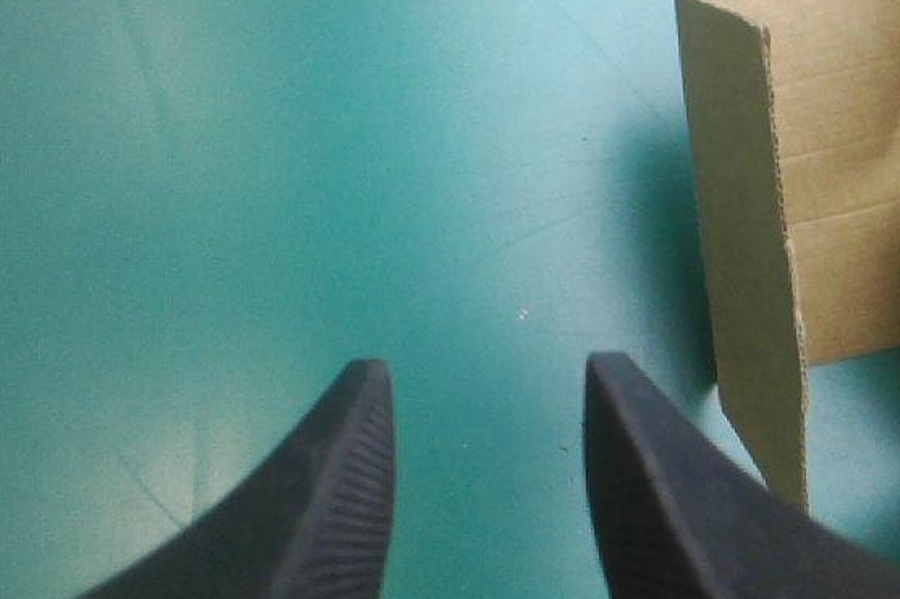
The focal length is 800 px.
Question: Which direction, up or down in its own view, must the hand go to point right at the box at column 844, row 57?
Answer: up

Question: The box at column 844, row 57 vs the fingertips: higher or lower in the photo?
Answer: higher

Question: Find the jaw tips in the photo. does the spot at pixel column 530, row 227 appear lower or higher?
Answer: higher

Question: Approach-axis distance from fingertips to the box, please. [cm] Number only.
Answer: 19.9

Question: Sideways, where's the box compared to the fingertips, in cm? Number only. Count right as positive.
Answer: 13.6

